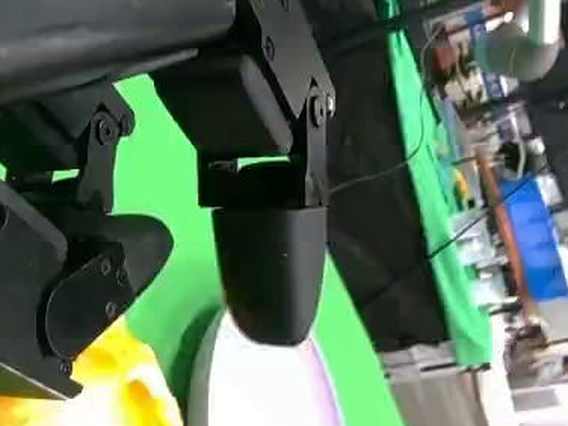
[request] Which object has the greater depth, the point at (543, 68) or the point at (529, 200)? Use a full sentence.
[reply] Of the pair the point at (543, 68) and the point at (529, 200), the one farther out is the point at (543, 68).
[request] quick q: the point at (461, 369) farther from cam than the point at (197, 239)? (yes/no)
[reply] Yes.
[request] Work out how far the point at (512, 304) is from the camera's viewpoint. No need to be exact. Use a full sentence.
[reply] Judging by eye, the point at (512, 304) is 49 in from the camera.
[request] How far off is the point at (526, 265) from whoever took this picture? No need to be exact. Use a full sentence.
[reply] Seen from the camera, the point at (526, 265) lies at a depth of 47 in.
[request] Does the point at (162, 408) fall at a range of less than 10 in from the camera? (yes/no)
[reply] Yes.
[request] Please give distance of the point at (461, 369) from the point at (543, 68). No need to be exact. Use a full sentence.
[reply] The segment joining the point at (461, 369) and the point at (543, 68) has a length of 35 in.
